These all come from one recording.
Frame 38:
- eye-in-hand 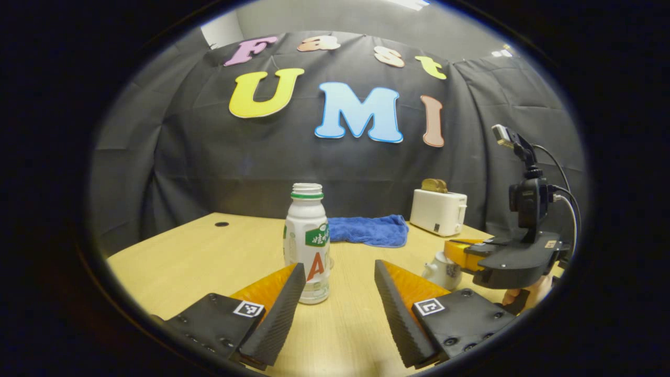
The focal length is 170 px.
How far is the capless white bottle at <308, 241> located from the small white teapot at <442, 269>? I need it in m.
0.227
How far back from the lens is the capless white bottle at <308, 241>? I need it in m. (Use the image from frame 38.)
0.195
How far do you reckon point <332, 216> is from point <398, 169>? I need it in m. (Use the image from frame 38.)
0.354
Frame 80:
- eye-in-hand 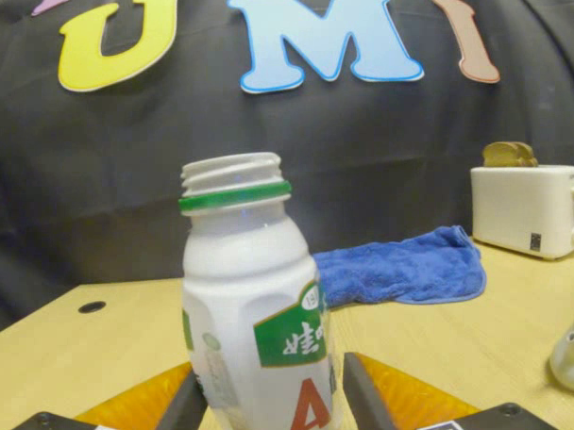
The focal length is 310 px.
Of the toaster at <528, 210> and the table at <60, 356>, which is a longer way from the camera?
toaster
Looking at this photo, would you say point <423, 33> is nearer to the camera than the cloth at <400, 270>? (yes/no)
no
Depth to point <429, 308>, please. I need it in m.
0.328
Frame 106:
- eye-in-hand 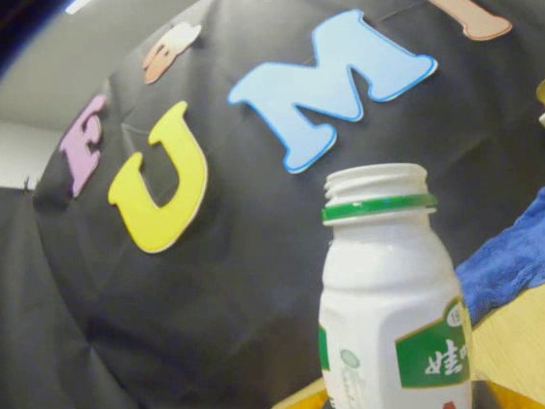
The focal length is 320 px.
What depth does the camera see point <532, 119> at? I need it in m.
0.412
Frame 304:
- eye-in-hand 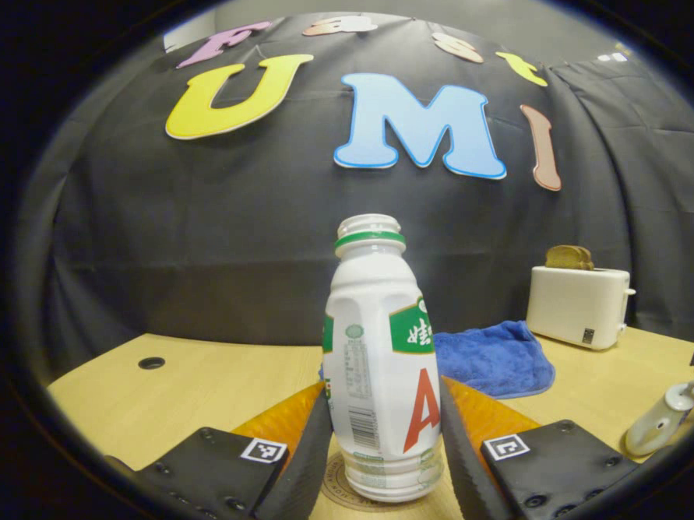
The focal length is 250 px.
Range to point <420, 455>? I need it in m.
0.079
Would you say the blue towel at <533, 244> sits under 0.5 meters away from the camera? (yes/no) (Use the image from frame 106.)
yes
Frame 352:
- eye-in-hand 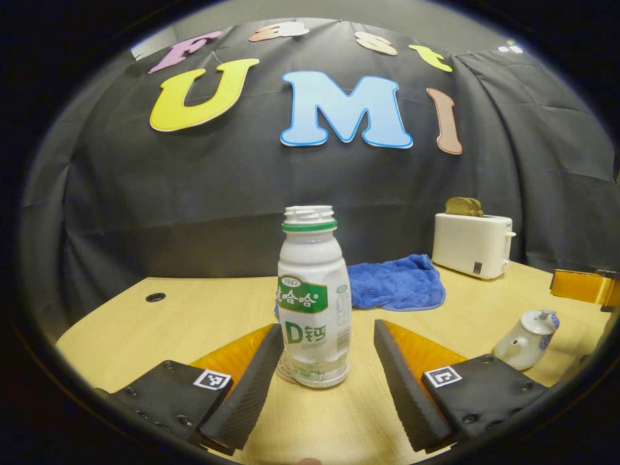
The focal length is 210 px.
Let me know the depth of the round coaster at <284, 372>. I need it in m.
0.186
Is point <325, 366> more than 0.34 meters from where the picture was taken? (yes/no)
no
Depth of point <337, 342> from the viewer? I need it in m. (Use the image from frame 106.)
0.091
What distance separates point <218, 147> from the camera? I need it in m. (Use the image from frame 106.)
0.705
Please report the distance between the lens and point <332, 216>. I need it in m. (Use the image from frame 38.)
0.666
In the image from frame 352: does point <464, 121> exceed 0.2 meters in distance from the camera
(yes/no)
yes
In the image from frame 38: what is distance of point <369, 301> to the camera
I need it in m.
0.220
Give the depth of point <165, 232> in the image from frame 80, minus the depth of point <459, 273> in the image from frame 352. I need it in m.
0.124
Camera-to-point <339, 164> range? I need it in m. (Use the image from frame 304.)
0.434
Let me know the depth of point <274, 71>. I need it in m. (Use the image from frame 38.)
0.580
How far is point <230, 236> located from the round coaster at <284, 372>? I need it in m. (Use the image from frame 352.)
0.400
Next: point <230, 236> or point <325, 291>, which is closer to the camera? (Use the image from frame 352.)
point <325, 291>
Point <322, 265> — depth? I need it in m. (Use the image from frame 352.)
0.143
